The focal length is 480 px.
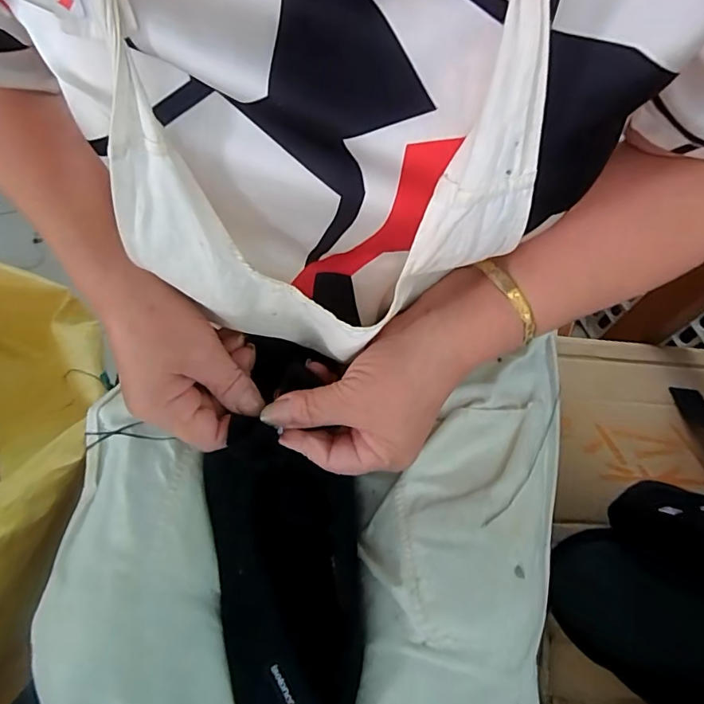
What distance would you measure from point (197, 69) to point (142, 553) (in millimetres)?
276

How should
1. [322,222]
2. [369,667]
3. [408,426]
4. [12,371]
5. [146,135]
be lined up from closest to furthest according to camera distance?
[146,135] → [322,222] → [408,426] → [369,667] → [12,371]

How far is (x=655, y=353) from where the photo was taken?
0.58 m

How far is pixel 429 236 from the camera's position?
196 millimetres

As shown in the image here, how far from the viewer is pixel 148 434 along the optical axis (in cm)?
33.9

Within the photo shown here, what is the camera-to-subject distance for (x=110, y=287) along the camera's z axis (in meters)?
0.27

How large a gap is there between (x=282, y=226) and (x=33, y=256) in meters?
0.97

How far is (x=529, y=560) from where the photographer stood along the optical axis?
0.33 metres

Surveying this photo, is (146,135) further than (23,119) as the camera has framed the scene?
No

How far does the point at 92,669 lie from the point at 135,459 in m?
0.12

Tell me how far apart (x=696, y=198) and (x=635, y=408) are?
35.4cm

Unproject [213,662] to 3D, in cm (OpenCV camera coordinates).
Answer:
(-8.6, 18.9, 30.3)

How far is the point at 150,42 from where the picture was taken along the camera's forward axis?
15.6 centimetres

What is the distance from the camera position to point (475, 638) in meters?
0.29

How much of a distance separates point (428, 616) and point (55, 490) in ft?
1.38

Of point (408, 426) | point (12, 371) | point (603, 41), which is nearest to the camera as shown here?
point (603, 41)

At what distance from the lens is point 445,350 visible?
26.4 cm

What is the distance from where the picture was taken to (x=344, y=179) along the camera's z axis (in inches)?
7.64

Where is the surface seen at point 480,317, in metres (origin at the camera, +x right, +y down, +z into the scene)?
(0.069, -0.020, 0.265)

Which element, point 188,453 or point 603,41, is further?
point 188,453

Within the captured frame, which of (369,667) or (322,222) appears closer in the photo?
(322,222)

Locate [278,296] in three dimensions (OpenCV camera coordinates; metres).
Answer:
(-0.044, -0.033, 0.276)

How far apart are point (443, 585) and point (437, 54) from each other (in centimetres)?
27.8
